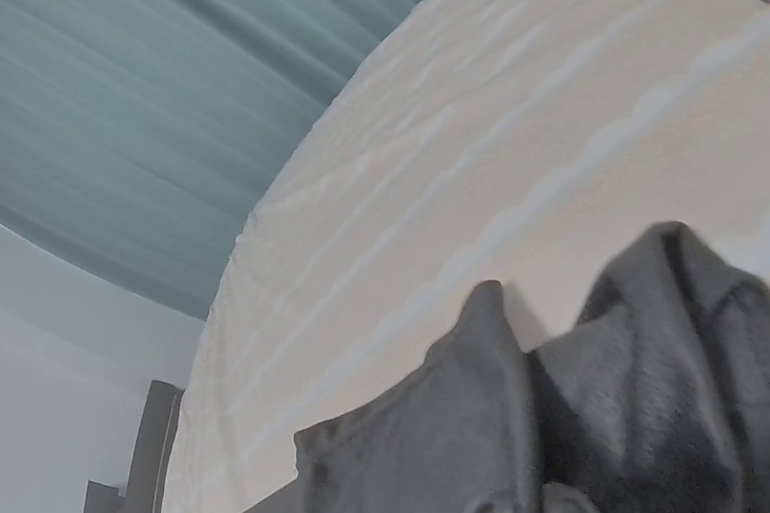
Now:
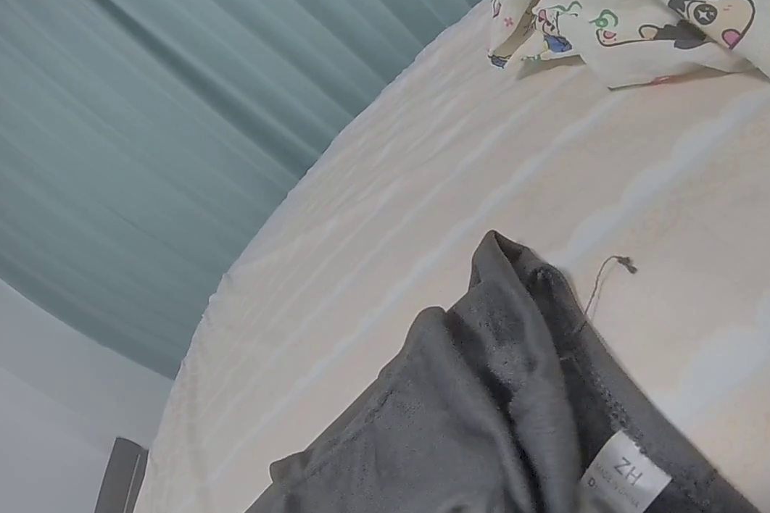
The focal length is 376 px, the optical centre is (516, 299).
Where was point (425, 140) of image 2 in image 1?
[479, 58]
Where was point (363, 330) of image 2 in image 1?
[417, 312]
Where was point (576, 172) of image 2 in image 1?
[748, 114]
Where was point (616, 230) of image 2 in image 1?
out of view
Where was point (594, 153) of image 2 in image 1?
out of view
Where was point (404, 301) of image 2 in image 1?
[474, 275]
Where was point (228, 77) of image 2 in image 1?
[244, 6]
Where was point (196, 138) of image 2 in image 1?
[215, 74]
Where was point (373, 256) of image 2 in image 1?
[423, 207]
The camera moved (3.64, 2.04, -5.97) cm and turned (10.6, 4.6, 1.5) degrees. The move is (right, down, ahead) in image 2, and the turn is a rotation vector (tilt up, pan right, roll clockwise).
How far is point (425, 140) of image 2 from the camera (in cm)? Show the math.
Match in image 1: (479, 58)
Lens distortion: too large to triangulate
Estimated depth ~ 36.6 cm
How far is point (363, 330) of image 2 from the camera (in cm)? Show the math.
Match in image 1: (417, 312)
Lens distortion: small
Without the rotation = (417, 312) rotated by (-10.6, -4.6, -1.5) degrees = (382, 387)
Disparity in y = 387 - 330 = 57 px
Pixels from centre = 387 - 299 = 88 px
Depth = (focal length * move down - pixels from centre * move ahead) / disparity = (376 * 2.04 - 88 * (-5.97)) / 57 = (767.04 - (-525.36)) / 57 = 1292.4 / 57 = 22.7 cm
